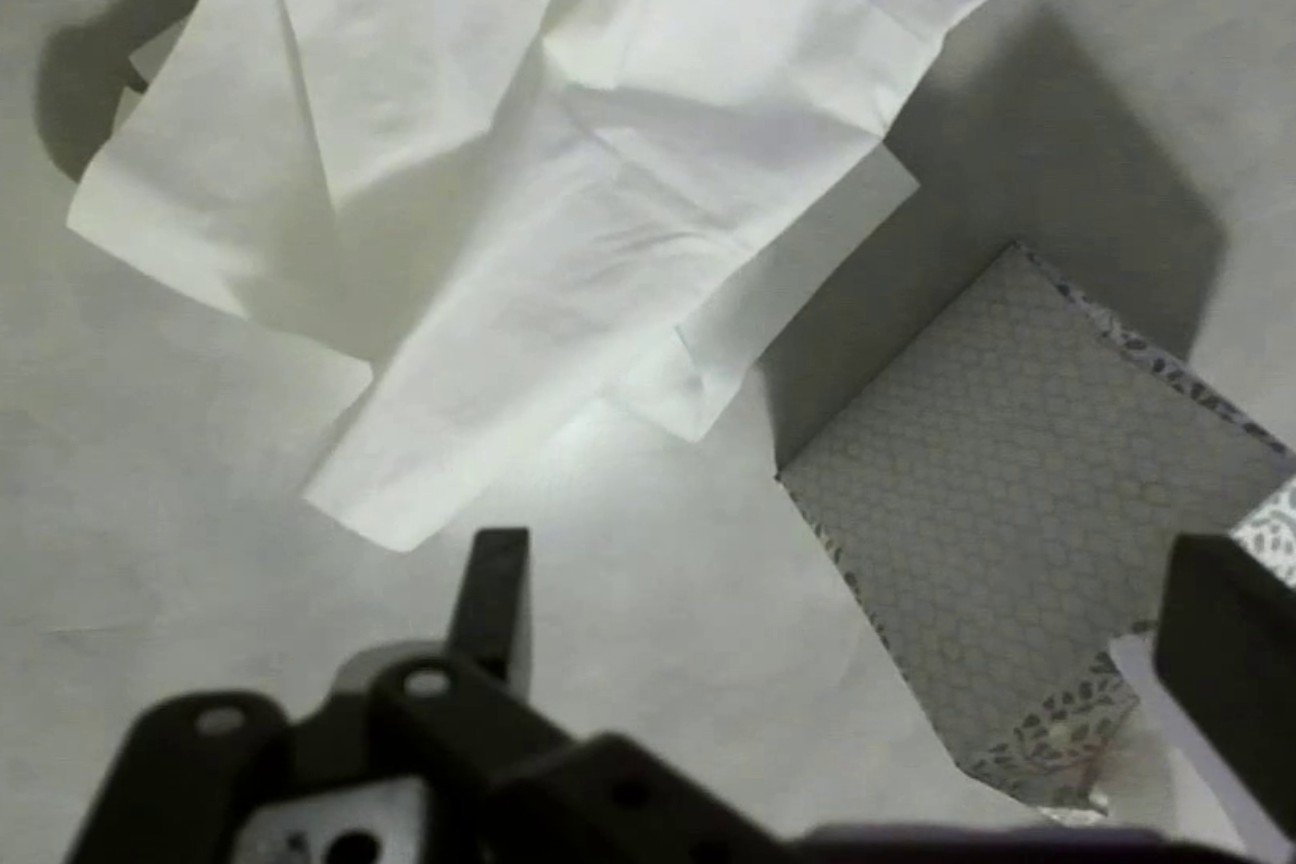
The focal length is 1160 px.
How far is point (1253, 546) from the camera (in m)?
0.28
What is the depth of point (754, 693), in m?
0.46
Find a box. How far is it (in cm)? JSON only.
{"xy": [1020, 500], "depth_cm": 32.6}
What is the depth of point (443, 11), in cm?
23.6
